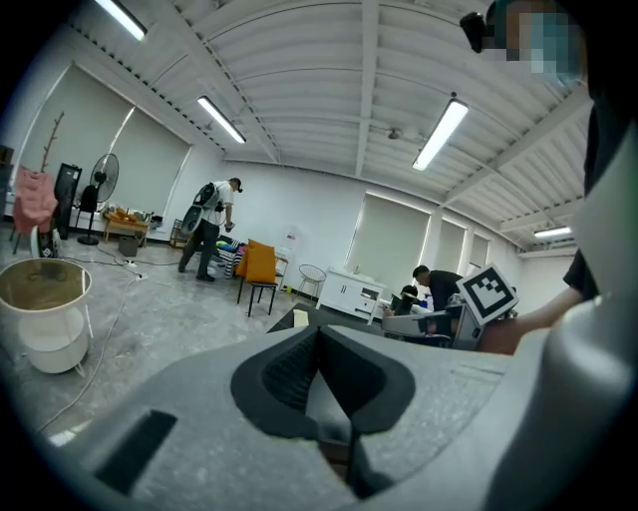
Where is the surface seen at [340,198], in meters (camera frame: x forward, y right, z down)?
(3.225, 0.458, -1.239)

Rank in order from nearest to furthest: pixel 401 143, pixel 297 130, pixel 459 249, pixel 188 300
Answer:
pixel 188 300
pixel 401 143
pixel 297 130
pixel 459 249

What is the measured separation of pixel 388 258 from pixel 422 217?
1.297m

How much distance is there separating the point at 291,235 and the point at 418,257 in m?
2.765

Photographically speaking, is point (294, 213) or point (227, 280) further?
point (294, 213)

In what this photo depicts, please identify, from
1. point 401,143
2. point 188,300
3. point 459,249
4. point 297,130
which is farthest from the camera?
point 459,249

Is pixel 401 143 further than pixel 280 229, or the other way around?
pixel 280 229

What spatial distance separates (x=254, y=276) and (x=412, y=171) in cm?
322.9

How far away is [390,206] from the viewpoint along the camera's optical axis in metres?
3.106

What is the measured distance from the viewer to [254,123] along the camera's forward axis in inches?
85.52

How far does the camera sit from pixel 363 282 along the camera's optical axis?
250.3 centimetres

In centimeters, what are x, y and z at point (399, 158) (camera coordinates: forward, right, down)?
(223.4, 141.0, -169.8)

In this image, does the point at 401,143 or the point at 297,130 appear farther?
the point at 297,130

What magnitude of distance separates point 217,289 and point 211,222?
3.487ft

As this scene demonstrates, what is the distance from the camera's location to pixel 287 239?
119.41 inches

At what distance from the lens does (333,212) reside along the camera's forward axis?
321.4 cm

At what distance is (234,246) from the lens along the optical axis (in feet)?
11.188

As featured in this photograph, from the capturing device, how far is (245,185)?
358.0cm

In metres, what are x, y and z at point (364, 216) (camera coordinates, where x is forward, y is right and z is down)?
(3.157, 0.969, -0.819)

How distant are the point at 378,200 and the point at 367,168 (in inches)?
29.13

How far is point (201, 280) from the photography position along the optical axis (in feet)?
6.807

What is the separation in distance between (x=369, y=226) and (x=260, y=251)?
7.538 feet

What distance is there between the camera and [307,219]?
10.701ft
